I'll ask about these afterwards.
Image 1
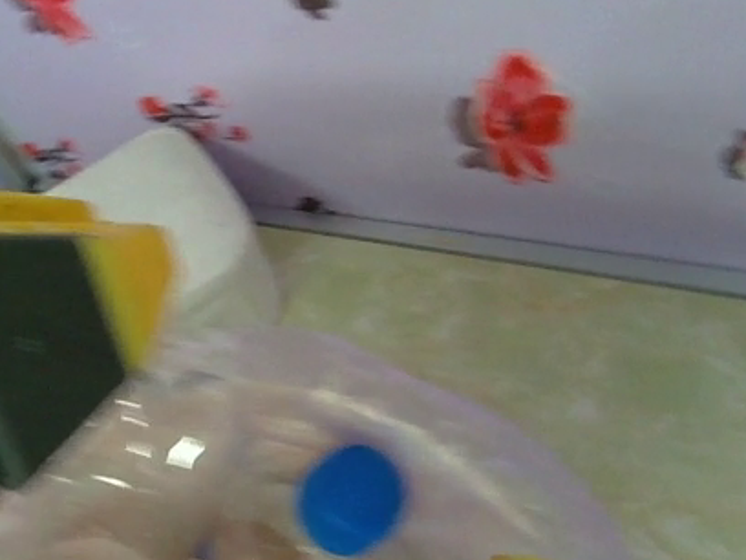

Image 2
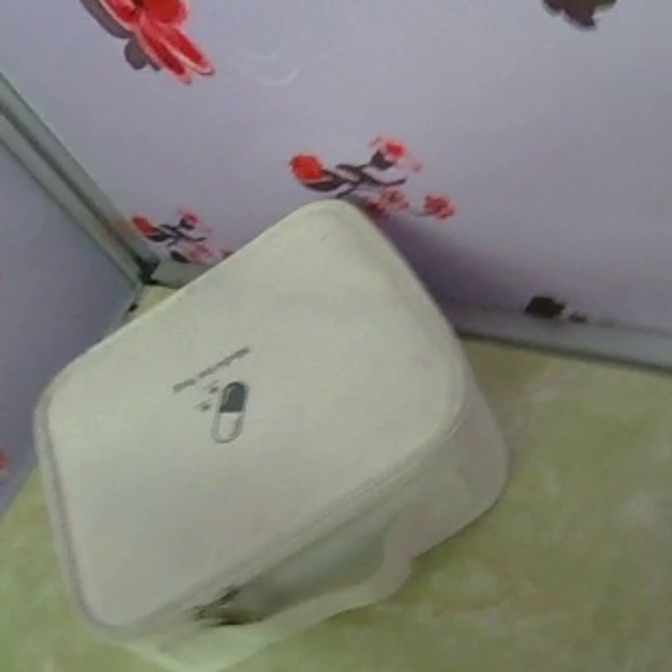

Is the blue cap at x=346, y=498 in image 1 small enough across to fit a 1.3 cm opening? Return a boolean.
false
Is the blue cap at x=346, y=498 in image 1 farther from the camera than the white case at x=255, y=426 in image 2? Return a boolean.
false
